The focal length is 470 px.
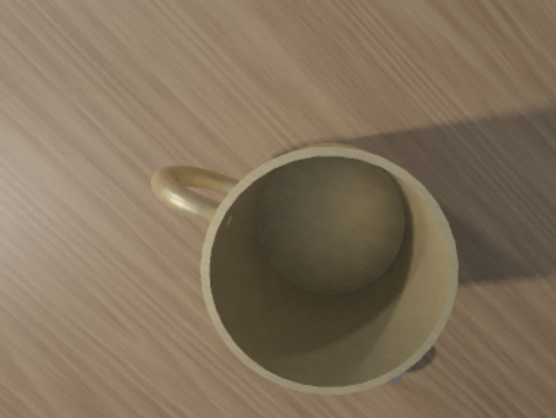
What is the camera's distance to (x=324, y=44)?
0.259 meters

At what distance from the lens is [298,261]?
274mm

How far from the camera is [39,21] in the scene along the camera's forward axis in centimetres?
27.5

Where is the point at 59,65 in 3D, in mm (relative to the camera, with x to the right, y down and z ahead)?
(-117, -77, 277)

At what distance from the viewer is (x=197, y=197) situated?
18.2cm

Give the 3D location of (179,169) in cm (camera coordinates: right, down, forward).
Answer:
(-4.3, -1.7, 21.6)

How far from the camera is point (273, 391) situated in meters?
0.292

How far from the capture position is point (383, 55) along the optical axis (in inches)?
10.06

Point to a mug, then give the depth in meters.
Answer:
(321, 266), 0.273 meters

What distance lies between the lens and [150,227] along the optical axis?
0.285m

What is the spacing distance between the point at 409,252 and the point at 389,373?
0.086 m

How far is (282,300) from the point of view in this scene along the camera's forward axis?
242mm
